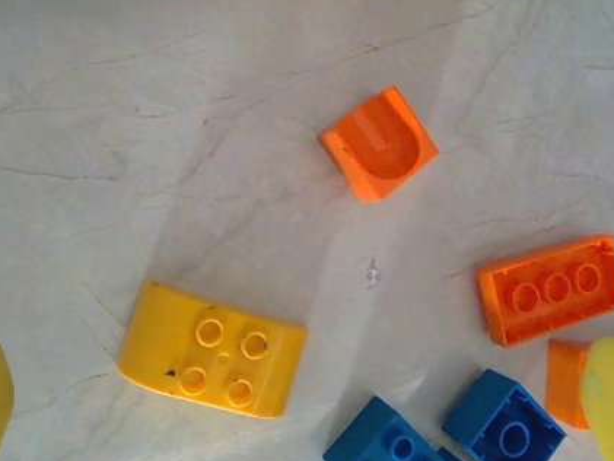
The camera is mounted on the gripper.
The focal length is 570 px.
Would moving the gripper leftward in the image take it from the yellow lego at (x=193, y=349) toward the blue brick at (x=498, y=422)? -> no
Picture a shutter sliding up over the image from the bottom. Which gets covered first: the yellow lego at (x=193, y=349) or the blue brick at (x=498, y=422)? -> the blue brick
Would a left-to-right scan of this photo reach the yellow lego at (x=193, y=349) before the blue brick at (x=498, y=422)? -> yes
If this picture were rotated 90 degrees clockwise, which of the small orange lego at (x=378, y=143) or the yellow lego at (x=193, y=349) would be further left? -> the yellow lego
